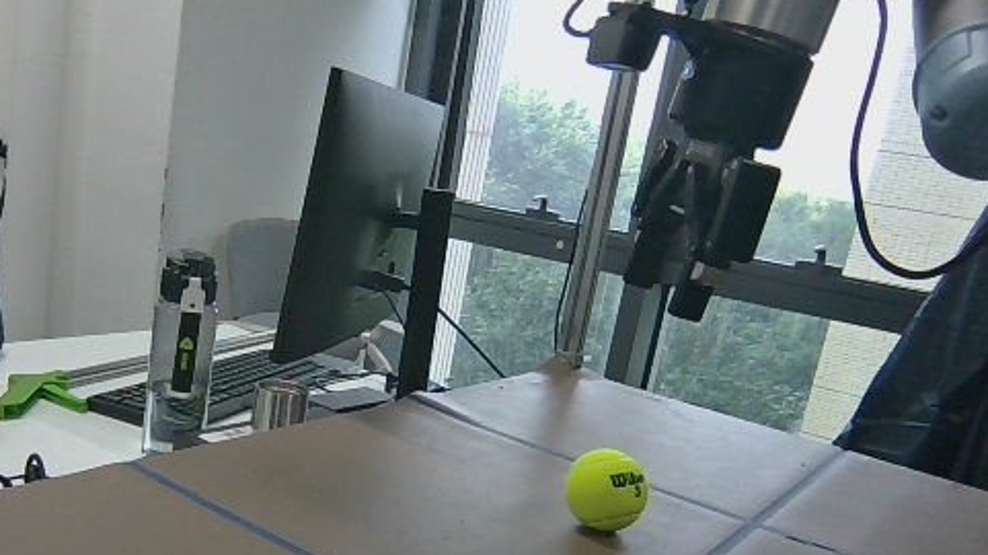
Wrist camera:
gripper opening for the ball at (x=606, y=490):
0.067 m
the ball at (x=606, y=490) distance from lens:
0.767 m
